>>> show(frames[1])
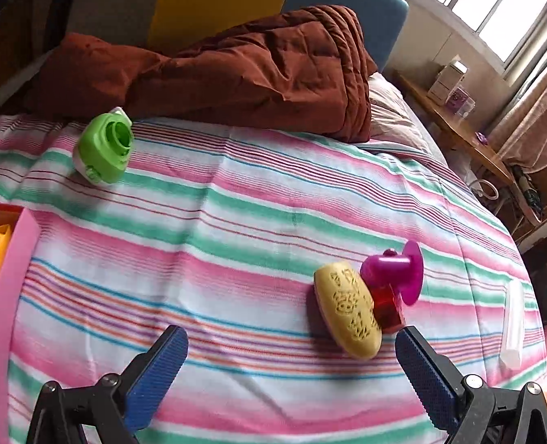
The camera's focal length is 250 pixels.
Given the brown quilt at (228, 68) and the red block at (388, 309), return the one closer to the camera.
the red block
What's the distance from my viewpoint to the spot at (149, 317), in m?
0.135 meters
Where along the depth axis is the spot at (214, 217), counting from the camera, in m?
0.194 meters
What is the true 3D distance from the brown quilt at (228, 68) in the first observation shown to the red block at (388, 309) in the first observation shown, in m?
0.272 meters
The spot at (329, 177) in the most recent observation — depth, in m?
0.263 meters
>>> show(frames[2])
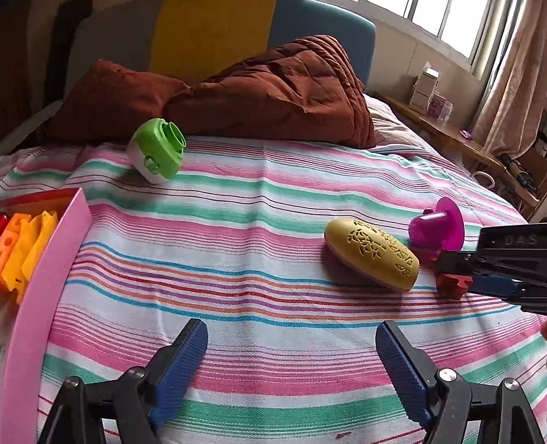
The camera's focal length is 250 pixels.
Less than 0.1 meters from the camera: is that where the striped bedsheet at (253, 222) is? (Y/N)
N
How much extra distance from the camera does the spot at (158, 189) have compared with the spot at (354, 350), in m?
0.079 meters
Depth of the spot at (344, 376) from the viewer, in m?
0.107 meters
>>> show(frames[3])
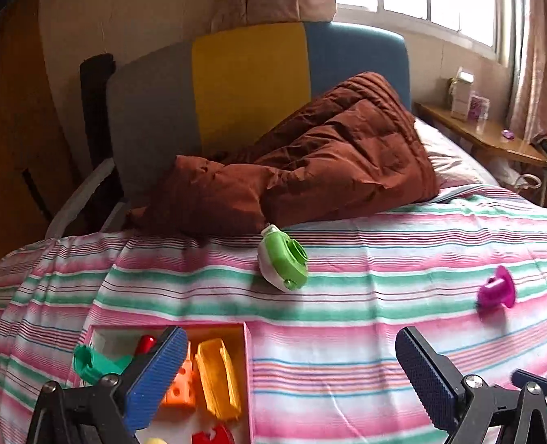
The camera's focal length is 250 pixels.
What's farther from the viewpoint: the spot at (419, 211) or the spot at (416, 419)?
the spot at (419, 211)
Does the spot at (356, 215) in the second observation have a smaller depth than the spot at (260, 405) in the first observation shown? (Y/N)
N
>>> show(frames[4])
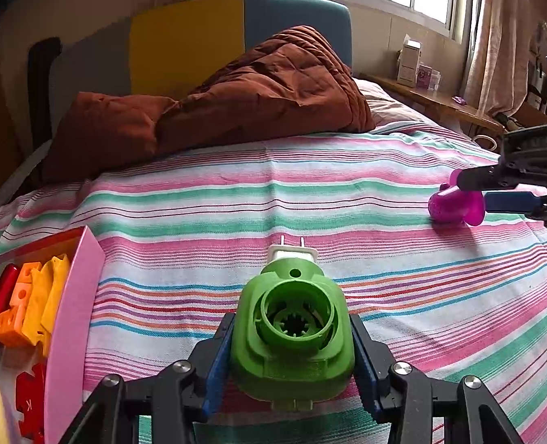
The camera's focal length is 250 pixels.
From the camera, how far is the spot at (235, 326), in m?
0.091 meters
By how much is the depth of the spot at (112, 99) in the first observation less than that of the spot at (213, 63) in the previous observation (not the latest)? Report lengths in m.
0.482 meters
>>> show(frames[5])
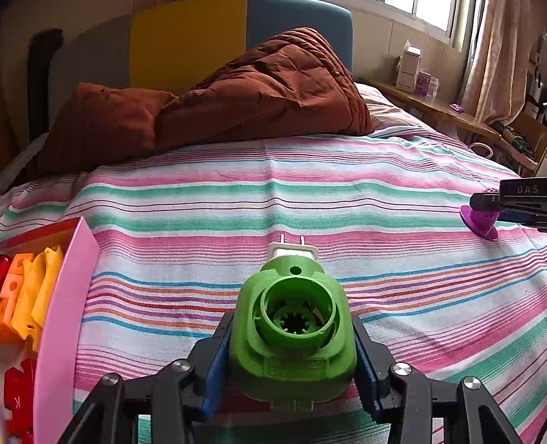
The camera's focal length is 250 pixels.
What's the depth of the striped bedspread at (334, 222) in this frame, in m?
0.186 meters
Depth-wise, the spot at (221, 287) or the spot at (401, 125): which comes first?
the spot at (221, 287)
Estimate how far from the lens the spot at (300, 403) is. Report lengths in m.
0.075 meters
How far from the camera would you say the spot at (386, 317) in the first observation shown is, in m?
0.152 meters
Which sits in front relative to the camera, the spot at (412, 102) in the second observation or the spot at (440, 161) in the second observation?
the spot at (440, 161) in the second observation
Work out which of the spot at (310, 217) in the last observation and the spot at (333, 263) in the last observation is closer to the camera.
the spot at (333, 263) in the last observation
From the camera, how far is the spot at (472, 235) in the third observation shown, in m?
0.302 meters
